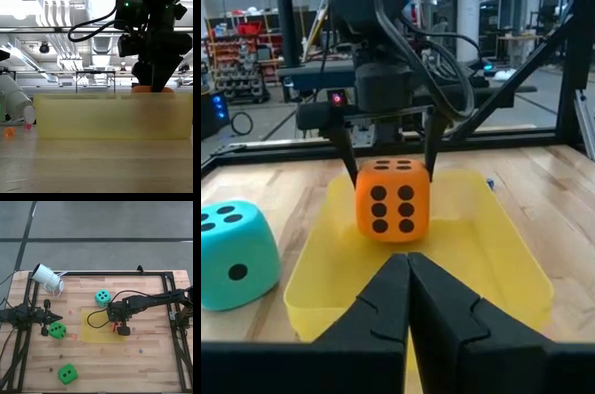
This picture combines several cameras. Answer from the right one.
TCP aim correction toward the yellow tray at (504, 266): Right by 113 mm, down by 119 mm.
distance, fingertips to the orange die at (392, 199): 280 mm.
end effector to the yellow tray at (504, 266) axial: 205 mm.
